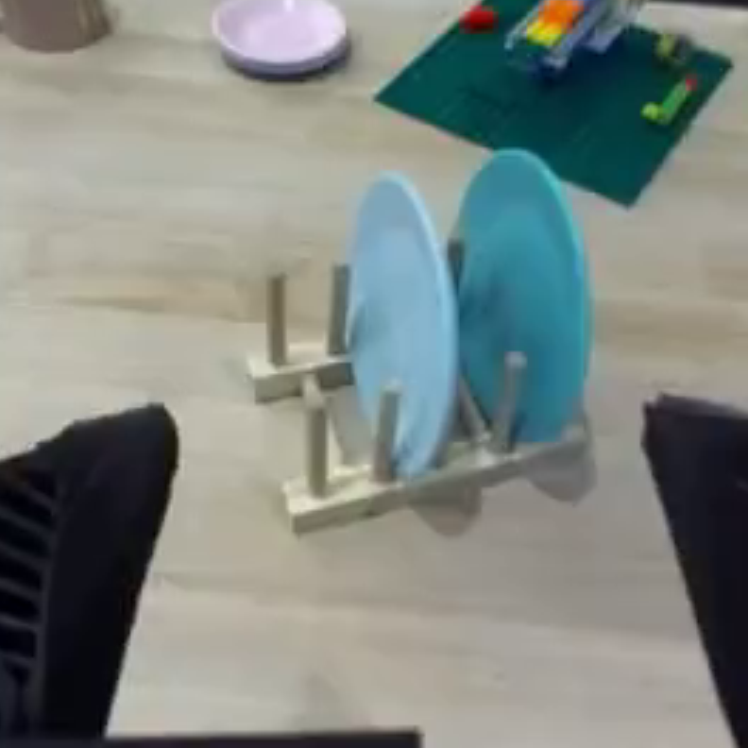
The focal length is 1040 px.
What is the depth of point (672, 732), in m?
0.365
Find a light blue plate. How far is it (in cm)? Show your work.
Position in the image: (525, 290)
Edges: (521, 151), (528, 439)
Size in the image = √((528 − 521)² + (439 − 151)²) = 288 px
True size ≈ 11.0 cm
Depth = focal length × true size ÷ size in the image = 1040 × 11.0 ÷ 288 = 39.7 cm
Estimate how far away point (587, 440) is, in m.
0.444
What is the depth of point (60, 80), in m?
0.591
